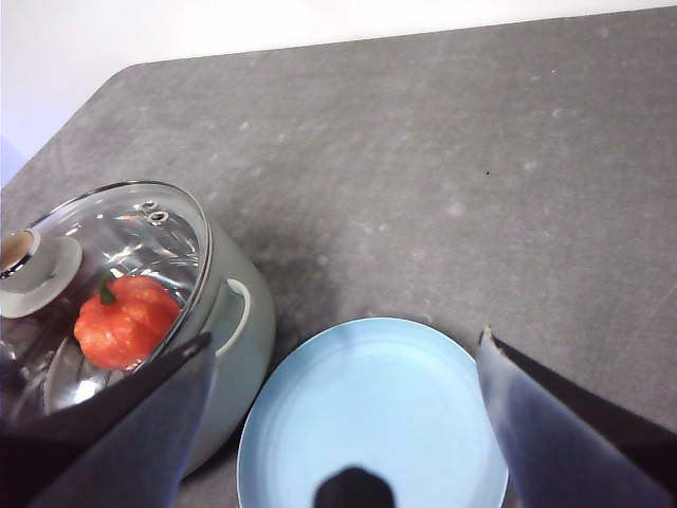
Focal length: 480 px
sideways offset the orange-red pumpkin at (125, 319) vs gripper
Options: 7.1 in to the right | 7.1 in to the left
7.1 in to the left
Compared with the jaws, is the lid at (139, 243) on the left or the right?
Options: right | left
left
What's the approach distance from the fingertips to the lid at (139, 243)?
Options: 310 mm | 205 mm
310 mm
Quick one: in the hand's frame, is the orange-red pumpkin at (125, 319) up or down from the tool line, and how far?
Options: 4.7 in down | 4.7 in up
4.7 in down
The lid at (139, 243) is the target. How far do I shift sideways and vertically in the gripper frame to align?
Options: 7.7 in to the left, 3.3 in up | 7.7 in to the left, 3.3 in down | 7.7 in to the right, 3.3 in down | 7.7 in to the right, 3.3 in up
7.7 in to the left, 3.3 in down
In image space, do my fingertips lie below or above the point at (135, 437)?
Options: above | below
above
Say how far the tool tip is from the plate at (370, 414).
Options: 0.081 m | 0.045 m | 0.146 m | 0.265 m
0.265 m
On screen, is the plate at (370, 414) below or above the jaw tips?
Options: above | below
below
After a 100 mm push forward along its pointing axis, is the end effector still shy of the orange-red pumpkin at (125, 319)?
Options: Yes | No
Yes
